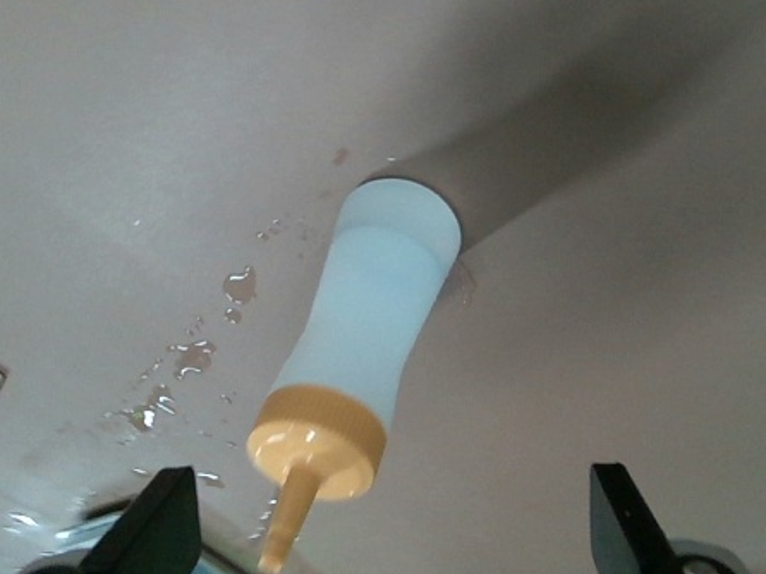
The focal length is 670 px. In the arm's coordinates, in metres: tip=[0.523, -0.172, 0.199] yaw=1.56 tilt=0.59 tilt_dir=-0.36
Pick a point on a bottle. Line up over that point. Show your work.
Bottle: at (323, 421)
Going straight down, the gripper lands at: (507, 95)
Offset right in the image ≈ -0.046 m
Offset up in the image ≈ -0.064 m
Image right, in the arm's axes = (cos(yaw), sin(yaw)) = (cos(1.56), sin(1.56)) = (0.011, 1.000)
Image up, in the arm's axes = (-sin(yaw), cos(yaw)) = (-1.000, 0.011)
Move = offset right · image right + offset up · image up = -0.046 · (0.011, 1.000) + (-0.064) · (-1.000, 0.011) = (0.063, -0.047) m
Target = tip + move = (0.523, -0.172) + (0.063, -0.047) = (0.586, -0.219) m
Length of the move = √(0.063² + (-0.047)²) = 0.079 m
Lined up already (within 0.02 m)? 0.079 ≥ 0.02, so no
